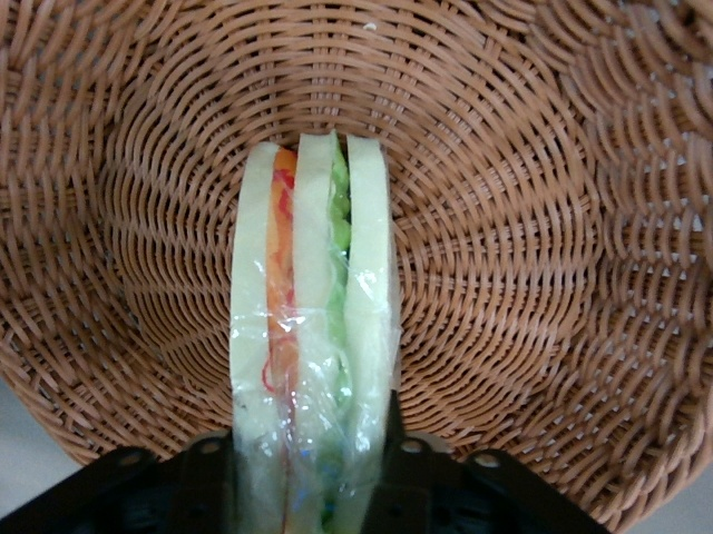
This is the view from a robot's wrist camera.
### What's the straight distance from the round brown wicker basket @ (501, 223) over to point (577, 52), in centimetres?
The 3D distance between the round brown wicker basket @ (501, 223) and point (577, 52) comes to 6.1 centimetres.

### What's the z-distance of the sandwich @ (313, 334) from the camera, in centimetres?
The sandwich @ (313, 334) sits 11.5 centimetres from the camera.

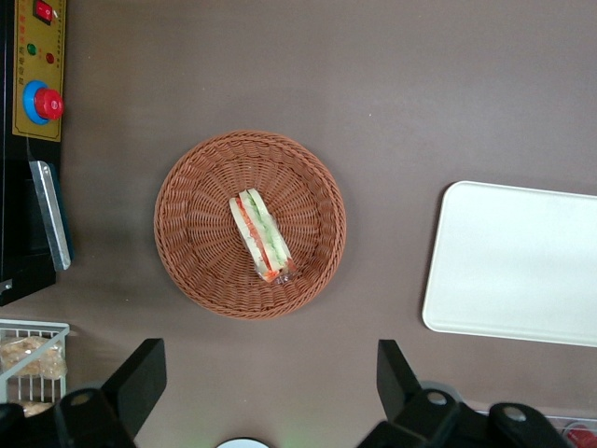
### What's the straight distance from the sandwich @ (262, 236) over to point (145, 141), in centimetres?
The 3D distance between the sandwich @ (262, 236) and point (145, 141) comes to 25.8 centimetres.

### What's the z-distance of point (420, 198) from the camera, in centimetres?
Point (420, 198) sits 60.3 centimetres from the camera.

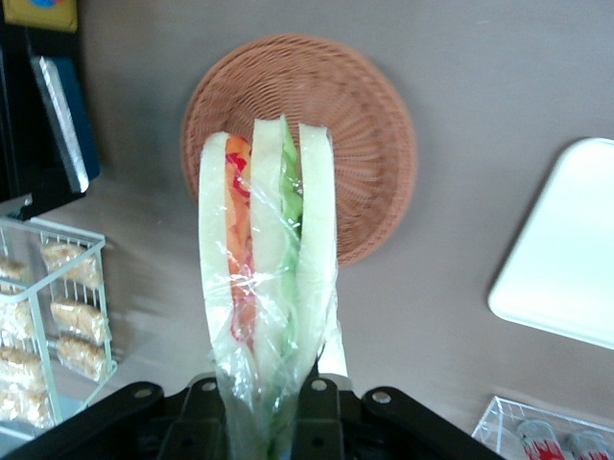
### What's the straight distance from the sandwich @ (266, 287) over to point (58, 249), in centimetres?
The 3D distance between the sandwich @ (266, 287) and point (58, 249) comes to 62.6 centimetres.

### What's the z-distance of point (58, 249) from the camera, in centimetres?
Point (58, 249) sits 60.4 centimetres from the camera.

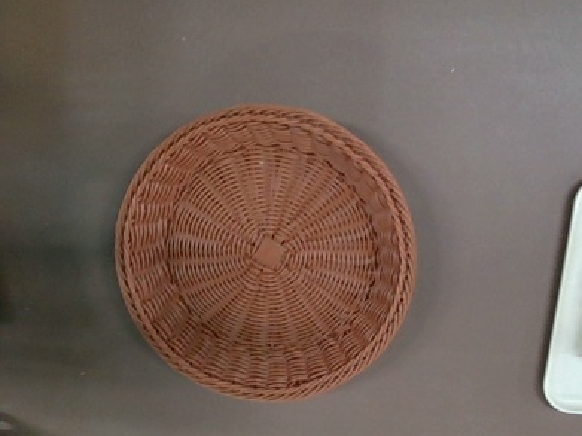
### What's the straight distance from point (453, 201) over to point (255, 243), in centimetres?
The 3D distance between point (453, 201) and point (255, 243) comes to 21.0 centimetres.

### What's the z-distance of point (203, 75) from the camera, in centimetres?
Point (203, 75) sits 60.1 centimetres from the camera.

